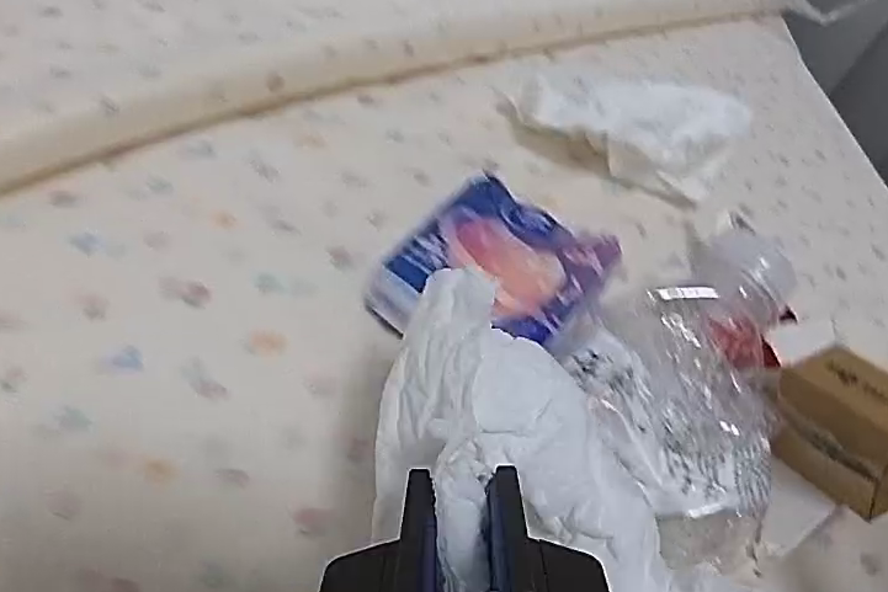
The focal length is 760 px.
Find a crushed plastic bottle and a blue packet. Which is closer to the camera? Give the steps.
Crushed plastic bottle: pixel (703, 400), depth ~ 20.2 cm
Blue packet: pixel (519, 265), depth ~ 22.4 cm
Depths: 20.2 < 22.4
Closer: crushed plastic bottle
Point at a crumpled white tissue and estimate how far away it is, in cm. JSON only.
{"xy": [519, 449], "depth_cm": 12.8}
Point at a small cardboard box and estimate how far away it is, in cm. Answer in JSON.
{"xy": [857, 431], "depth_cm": 18.5}
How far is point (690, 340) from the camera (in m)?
0.214
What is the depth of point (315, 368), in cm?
19.8
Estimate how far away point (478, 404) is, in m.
0.133
